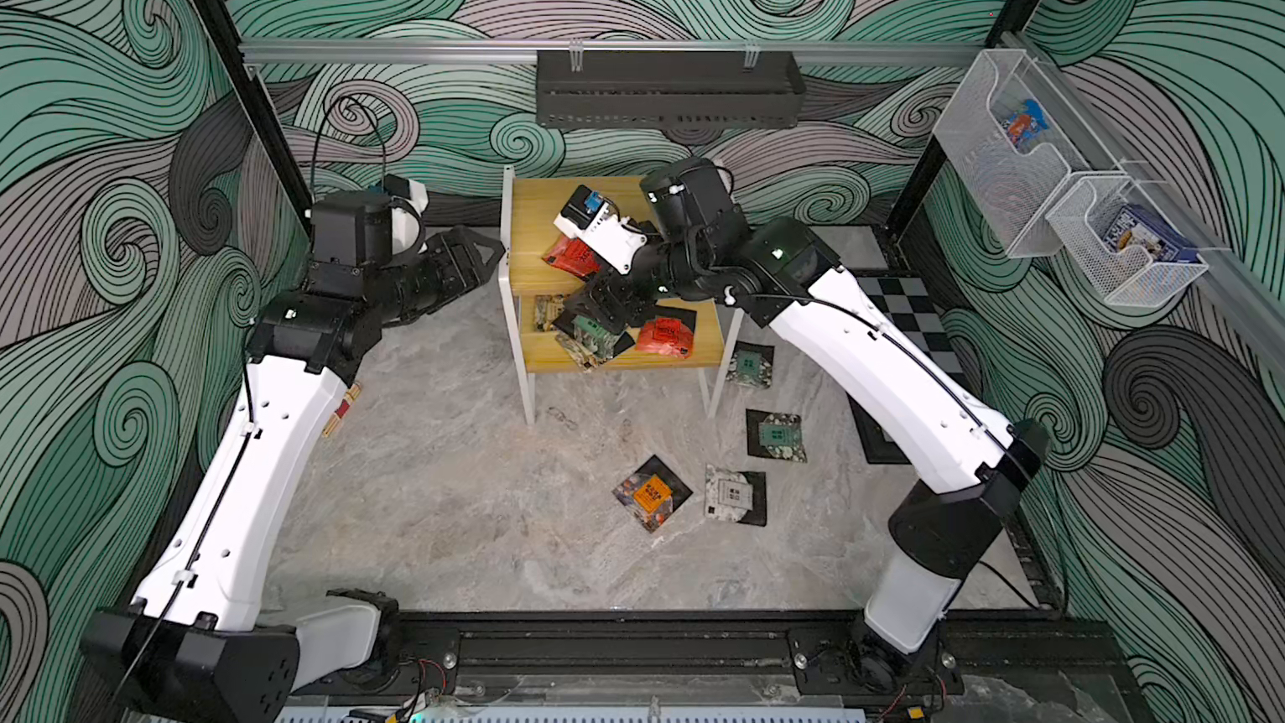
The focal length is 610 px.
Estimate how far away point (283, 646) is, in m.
0.429
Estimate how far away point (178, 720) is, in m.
0.411
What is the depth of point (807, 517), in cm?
86.9
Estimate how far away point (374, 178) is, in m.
1.183
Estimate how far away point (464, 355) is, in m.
1.051
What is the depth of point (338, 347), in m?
0.475
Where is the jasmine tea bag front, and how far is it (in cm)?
(751, 364), 102.2 cm
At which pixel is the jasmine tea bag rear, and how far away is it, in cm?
(769, 434), 94.7 cm
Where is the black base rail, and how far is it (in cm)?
(684, 657), 76.6 cm
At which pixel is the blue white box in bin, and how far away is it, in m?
(1145, 231), 0.667 m
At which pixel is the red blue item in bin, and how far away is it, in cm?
(1033, 122), 84.3 cm
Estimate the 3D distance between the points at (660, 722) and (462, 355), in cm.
59.3
